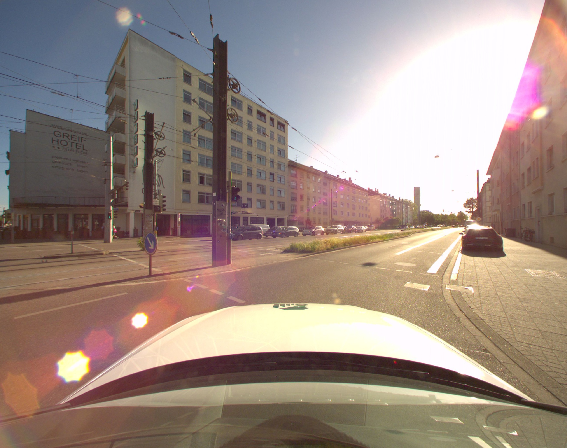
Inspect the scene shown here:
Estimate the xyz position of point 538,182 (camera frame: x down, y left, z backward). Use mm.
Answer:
(-3070, -19280, -16307)

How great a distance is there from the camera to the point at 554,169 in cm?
1359

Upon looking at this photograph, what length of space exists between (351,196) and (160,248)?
67.5 metres

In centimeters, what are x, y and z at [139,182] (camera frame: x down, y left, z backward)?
(-489, 1810, -2594)

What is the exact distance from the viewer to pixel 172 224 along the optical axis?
1210 inches

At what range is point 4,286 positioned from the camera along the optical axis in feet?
16.4

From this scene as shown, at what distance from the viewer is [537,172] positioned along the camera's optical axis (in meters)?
16.7

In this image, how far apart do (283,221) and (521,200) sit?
36241mm

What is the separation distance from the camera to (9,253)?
10.9 metres

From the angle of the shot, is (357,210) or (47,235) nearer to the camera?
(47,235)

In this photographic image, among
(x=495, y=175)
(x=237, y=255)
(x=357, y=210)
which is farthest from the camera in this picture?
(x=357, y=210)

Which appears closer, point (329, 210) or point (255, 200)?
point (255, 200)

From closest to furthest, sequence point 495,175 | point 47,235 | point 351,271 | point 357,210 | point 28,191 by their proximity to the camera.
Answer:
point 351,271 → point 47,235 → point 28,191 → point 495,175 → point 357,210

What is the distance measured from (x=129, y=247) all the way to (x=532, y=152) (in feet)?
107

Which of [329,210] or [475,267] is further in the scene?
[329,210]

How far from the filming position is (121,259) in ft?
29.2

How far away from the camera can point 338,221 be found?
65.0 m

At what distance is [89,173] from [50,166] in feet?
12.5

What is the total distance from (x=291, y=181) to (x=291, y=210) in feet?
21.6

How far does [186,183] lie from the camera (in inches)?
1182

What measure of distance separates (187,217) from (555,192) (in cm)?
3581

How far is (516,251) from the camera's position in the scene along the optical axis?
11.8 metres

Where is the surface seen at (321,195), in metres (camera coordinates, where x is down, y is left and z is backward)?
(-7.55, -9.35, -58.34)
